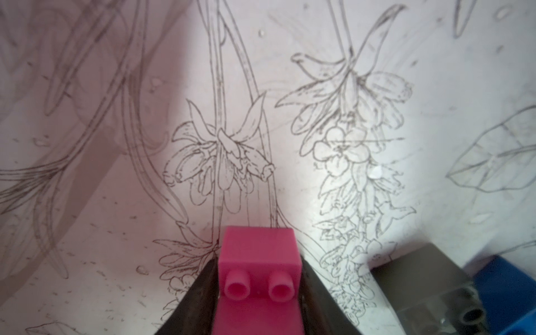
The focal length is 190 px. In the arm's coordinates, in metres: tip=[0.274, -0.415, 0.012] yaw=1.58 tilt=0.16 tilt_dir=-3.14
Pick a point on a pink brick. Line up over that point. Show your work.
Pink brick: pixel (258, 249)
Going straight down, the gripper lands at: (259, 270)
Offset right in the image ≈ -0.001 m
Offset up in the image ≈ 0.021 m
Image right, in the arm's axes = (cos(yaw), sin(yaw)) = (cos(1.58), sin(1.58)) = (-0.009, 1.000)
Image up, in the arm's axes = (-sin(yaw), cos(yaw)) = (-1.000, -0.009)
Move = offset right · image right + offset up · image up = -0.001 · (-0.009, 1.000) + 0.021 · (-1.000, -0.009) = (-0.021, -0.001) m
Target = tip + move = (0.274, -0.415) + (-0.021, -0.001) = (0.253, -0.416) m
Distance to move = √((-0.021)² + (-0.001)²) = 0.021 m
Already lined up (within 0.02 m)? 0.021 ≥ 0.02, so no
